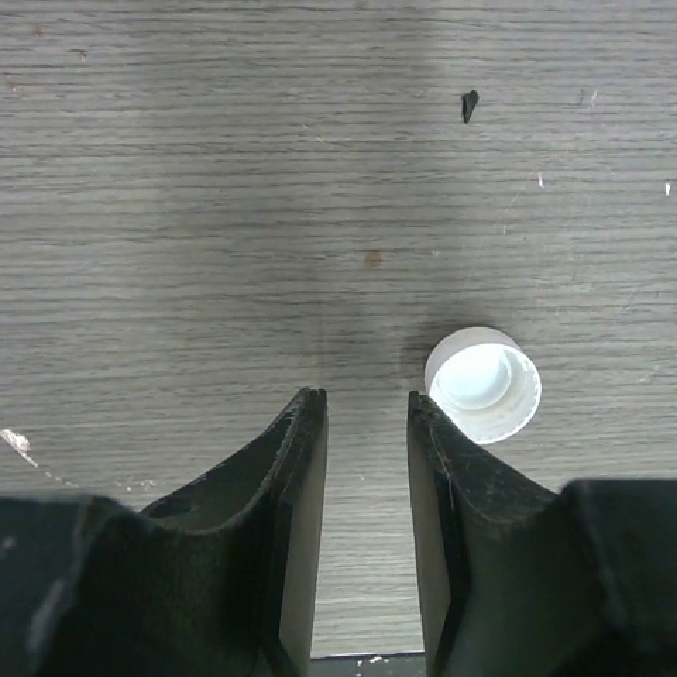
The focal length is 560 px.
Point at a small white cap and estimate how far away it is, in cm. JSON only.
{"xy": [481, 380], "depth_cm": 15.7}
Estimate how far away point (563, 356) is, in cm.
16.3
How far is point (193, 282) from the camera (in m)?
0.15
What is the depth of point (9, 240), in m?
0.14
